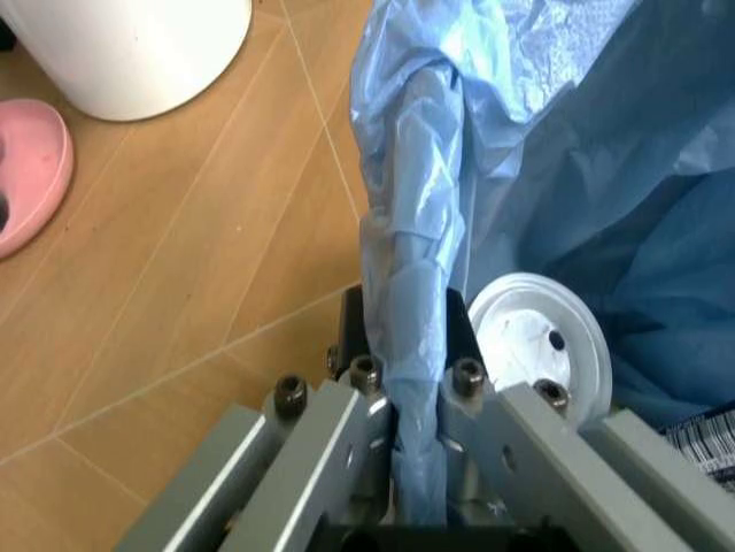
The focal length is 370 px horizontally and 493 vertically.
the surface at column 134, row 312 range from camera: 46.2 cm
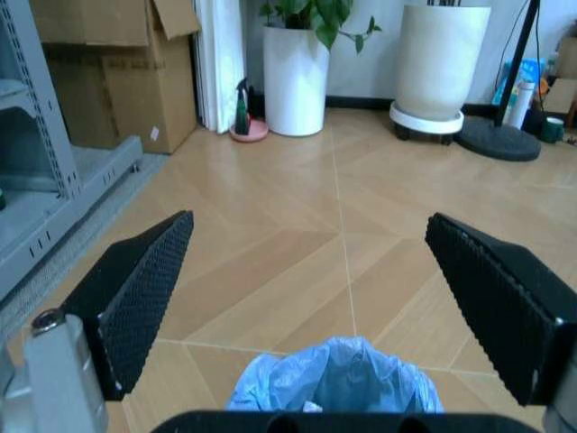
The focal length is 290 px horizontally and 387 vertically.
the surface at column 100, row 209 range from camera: 104.6 cm
